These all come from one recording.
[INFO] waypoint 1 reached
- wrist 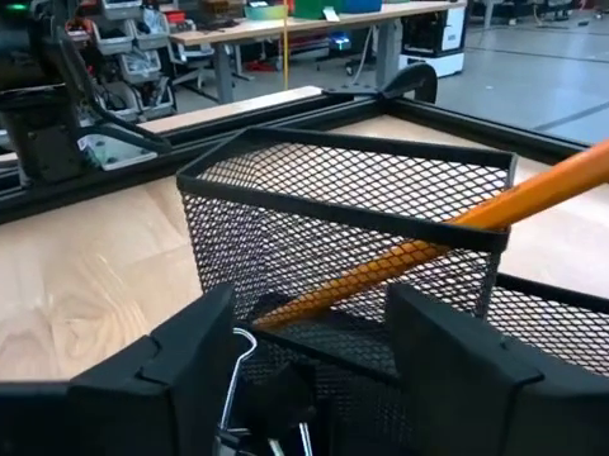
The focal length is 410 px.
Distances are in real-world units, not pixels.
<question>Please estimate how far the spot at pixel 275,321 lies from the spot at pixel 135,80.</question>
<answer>The vector from the spot at pixel 275,321 to the spot at pixel 135,80 has a length of 188cm.</answer>
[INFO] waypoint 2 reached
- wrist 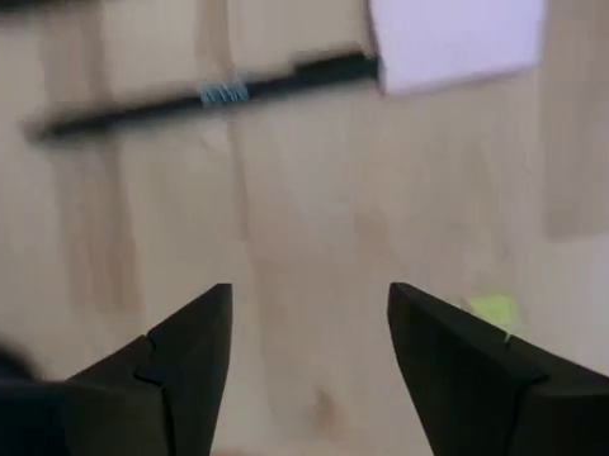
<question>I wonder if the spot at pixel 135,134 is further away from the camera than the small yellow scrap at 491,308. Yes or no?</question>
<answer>No.</answer>
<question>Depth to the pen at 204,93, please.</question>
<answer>From the viewpoint of this photo, the pen at 204,93 is 15cm away.</answer>
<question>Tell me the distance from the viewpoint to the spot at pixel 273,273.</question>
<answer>The camera is separated from the spot at pixel 273,273 by 17cm.</answer>
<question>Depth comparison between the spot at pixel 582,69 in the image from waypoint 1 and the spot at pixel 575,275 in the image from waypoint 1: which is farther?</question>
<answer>For the spot at pixel 582,69 in the image from waypoint 1 versus the spot at pixel 575,275 in the image from waypoint 1, the deeper object is the spot at pixel 582,69 in the image from waypoint 1.</answer>
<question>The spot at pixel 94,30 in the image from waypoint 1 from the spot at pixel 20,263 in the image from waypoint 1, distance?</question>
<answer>The estimated distance from the spot at pixel 20,263 in the image from waypoint 1 to the spot at pixel 94,30 in the image from waypoint 1 is 168cm.</answer>
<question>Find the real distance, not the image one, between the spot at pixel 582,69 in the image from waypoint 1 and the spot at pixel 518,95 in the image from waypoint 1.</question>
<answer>From the spot at pixel 582,69 in the image from waypoint 1 to the spot at pixel 518,95 in the image from waypoint 1 it is 111cm.</answer>
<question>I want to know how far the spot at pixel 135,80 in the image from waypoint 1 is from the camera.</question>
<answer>In camera coordinates, the spot at pixel 135,80 in the image from waypoint 1 has a depth of 174cm.</answer>
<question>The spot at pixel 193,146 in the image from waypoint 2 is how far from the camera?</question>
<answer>The picture puts the spot at pixel 193,146 in the image from waypoint 2 at a depth of 16cm.</answer>
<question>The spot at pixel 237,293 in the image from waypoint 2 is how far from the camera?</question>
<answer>The distance from the camera to the spot at pixel 237,293 in the image from waypoint 2 is 17cm.</answer>
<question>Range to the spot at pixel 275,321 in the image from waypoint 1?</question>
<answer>The range from the camera to the spot at pixel 275,321 in the image from waypoint 1 is 15cm.</answer>
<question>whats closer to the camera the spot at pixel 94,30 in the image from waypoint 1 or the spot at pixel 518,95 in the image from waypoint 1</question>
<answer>For the spot at pixel 94,30 in the image from waypoint 1 versus the spot at pixel 518,95 in the image from waypoint 1, closer to the camera is the spot at pixel 94,30 in the image from waypoint 1.</answer>
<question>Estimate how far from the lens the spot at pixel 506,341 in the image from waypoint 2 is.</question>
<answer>The picture puts the spot at pixel 506,341 in the image from waypoint 2 at a depth of 7cm.</answer>
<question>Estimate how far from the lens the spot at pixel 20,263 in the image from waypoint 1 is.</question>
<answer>From the lens, the spot at pixel 20,263 in the image from waypoint 1 is about 26cm away.</answer>
